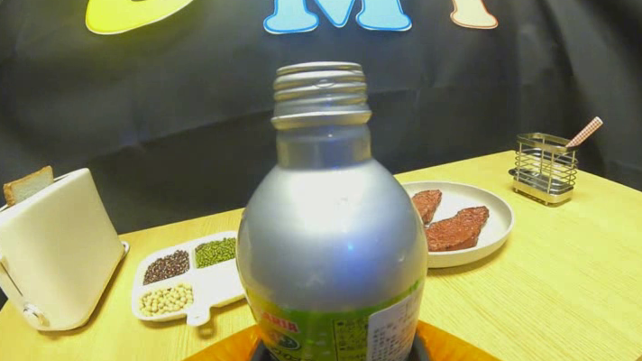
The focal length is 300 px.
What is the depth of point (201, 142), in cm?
46.1
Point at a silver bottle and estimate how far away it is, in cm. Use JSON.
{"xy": [331, 237], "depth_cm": 7.4}
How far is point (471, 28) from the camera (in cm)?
54.6
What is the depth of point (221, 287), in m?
0.251
